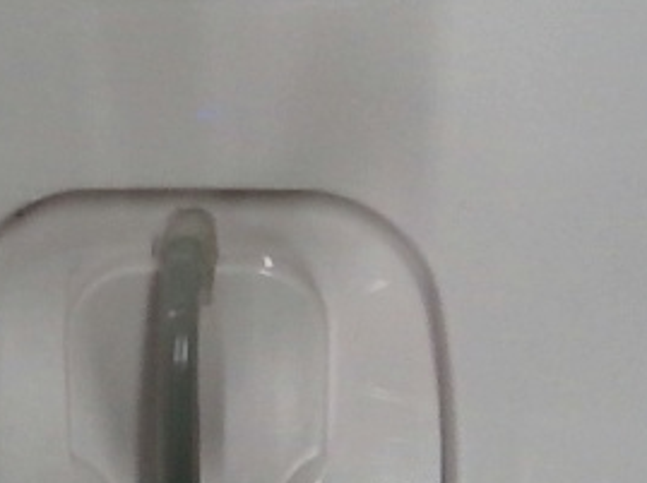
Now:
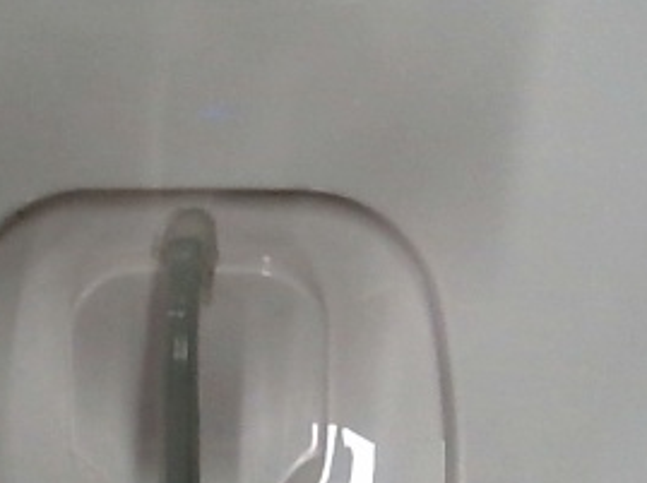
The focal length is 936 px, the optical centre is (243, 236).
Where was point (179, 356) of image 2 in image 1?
moved
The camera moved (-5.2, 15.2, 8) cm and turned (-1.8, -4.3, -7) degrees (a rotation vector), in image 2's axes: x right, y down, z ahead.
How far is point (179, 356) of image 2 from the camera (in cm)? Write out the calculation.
Match in image 1: it moved, so can't triangulate
Depth ~ 16.6 cm
